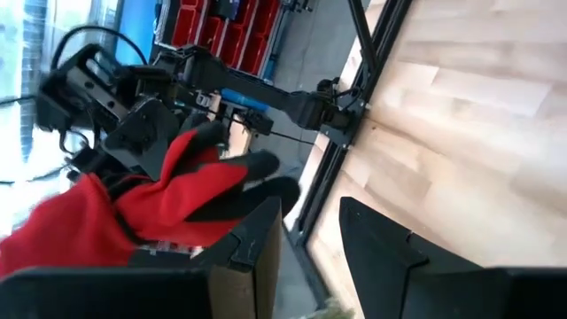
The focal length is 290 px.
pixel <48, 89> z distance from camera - 23.2 cm
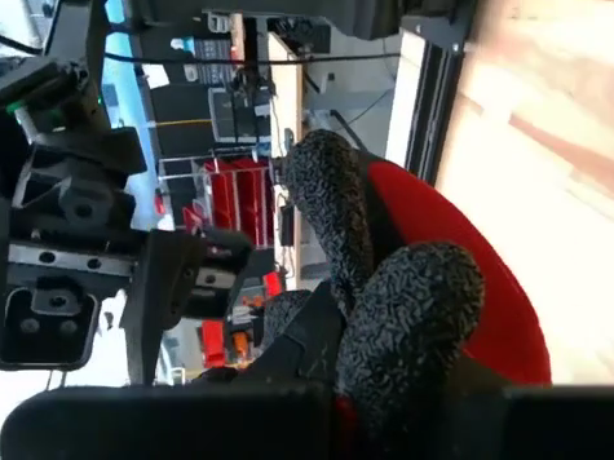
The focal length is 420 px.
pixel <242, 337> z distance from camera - 299.0 cm
